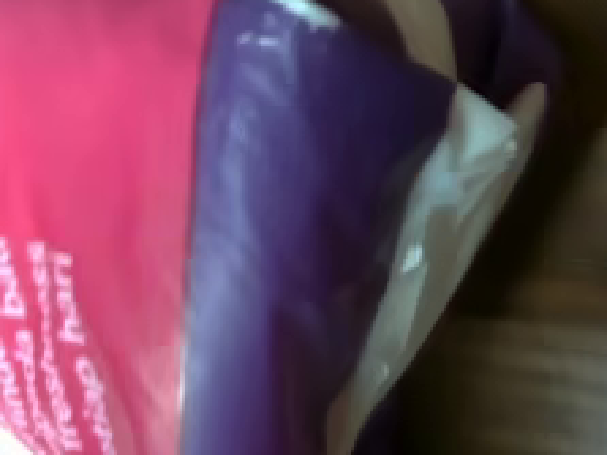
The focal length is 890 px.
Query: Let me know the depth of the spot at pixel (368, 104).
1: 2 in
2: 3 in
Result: 2
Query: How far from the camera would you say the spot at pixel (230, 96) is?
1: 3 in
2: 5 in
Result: 1
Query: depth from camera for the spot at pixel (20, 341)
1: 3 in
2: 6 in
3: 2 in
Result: 1
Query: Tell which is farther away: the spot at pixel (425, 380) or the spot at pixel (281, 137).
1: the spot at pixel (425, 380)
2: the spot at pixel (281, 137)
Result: 1
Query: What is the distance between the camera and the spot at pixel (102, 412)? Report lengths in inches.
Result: 3 in
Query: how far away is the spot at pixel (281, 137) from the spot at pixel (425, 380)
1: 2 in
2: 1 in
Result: 1
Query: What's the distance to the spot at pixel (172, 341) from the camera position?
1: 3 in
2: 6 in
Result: 1
